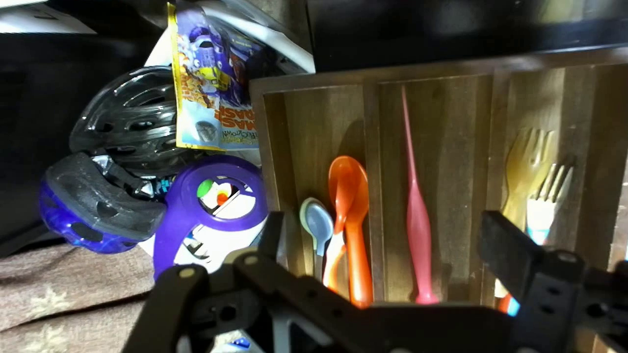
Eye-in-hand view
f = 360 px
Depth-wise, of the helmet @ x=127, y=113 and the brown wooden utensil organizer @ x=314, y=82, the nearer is the brown wooden utensil organizer.
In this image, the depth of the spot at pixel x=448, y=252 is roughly 28 cm.
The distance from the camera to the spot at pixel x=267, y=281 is 10 cm.
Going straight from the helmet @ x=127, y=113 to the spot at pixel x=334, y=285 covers 53 cm.
